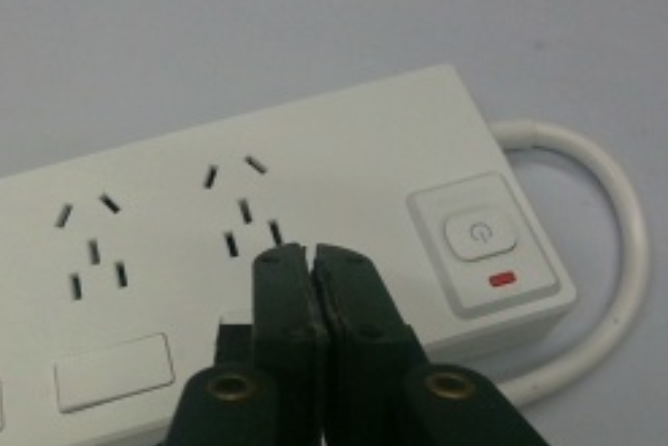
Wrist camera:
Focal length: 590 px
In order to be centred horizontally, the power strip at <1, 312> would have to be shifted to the right.
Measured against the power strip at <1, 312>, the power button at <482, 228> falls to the right in the image.
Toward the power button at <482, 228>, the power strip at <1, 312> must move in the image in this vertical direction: up.
